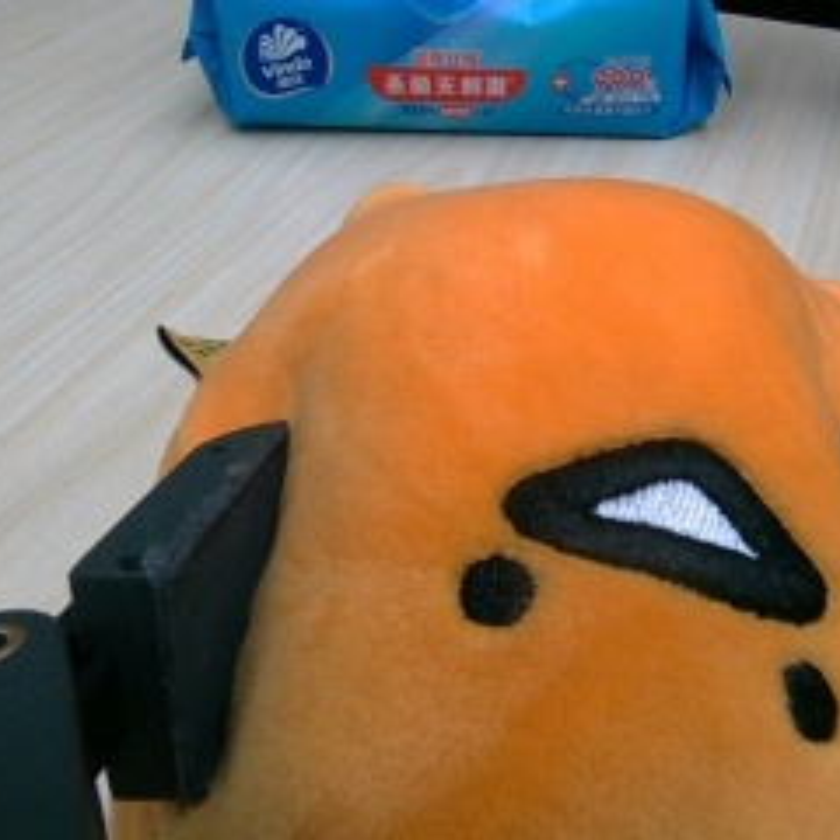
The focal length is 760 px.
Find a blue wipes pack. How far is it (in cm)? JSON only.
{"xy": [607, 68], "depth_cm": 28.8}
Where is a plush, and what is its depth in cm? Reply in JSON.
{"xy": [572, 652], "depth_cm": 7.1}
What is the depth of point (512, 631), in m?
0.072
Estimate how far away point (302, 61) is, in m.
0.288
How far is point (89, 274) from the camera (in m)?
0.248
